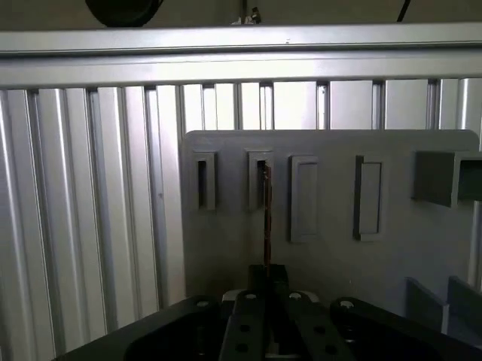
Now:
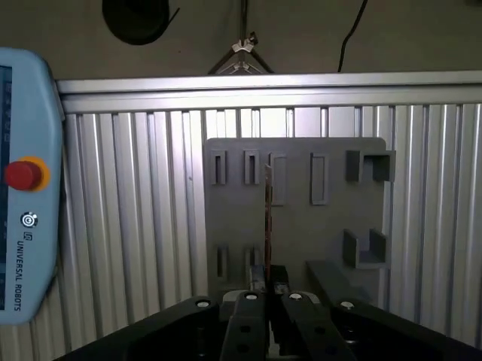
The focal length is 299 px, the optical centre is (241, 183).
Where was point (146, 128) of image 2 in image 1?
[86, 114]
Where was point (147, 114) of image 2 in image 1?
[88, 91]
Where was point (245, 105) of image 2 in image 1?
[249, 77]
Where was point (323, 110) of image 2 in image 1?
[376, 86]
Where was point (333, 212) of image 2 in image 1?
[390, 251]
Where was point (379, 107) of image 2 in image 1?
[467, 81]
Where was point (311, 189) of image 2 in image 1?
[358, 216]
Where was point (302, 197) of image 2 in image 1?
[341, 227]
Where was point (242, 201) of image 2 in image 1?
[244, 235]
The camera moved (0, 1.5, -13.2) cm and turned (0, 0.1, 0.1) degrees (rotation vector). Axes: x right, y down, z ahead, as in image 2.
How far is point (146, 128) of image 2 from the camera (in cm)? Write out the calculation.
In image 1: (86, 114)
Lens distortion: small
With the camera's turn undone = (86, 114) rotated by (0, -0.1, -0.1) degrees = (85, 114)
Parallax in x = 85 - 146 = -61 px
Pixels from centre = 85 - 241 = -156 px
Depth = (focal length * move right - pixels from centre * move ahead) / parallax = (299 * 0 - (-156) * (-13.2)) / (-61) = (0 - 2059.2) / (-61) = -2059.2 / (-61) = 33.8 cm
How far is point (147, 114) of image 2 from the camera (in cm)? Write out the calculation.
In image 1: (88, 91)
Lens distortion: small
With the camera's turn undone = (88, 91) rotated by (0, -0.1, -0.1) degrees = (87, 91)
Parallax in x = 87 - 147 = -60 px
Pixels from centre = 87 - 241 = -154 px
Depth = (focal length * move right - pixels from centre * move ahead) / parallax = (299 * 0 - (-154) * (-13.2)) / (-60) = (0 - 2032.8) / (-60) = -2032.8 / (-60) = 33.9 cm
